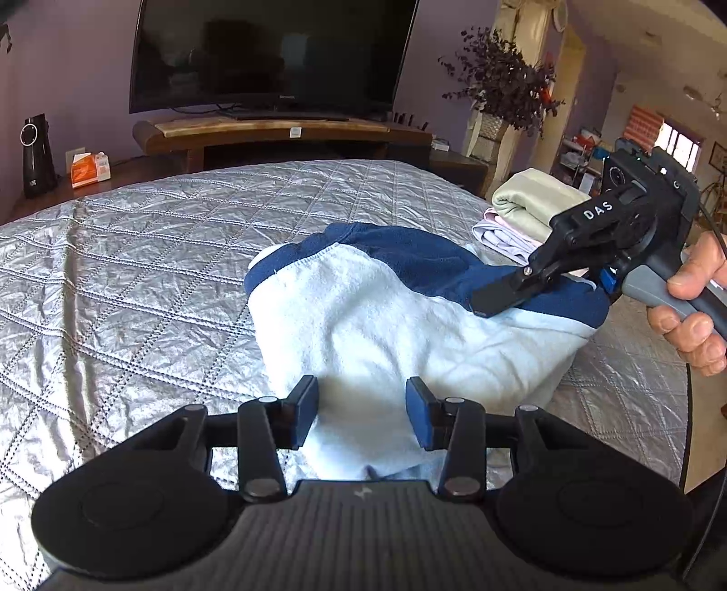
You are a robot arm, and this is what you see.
From where this photo was taken, how far away is the spot at pixel <206, 38> (millimetres)? -> 687 mm
The spot at pixel <256, 94> — depth (millimetres)? -> 931 mm
How far back from the lens is the spot at pixel <525, 106> (millimetres)? -> 1511 mm
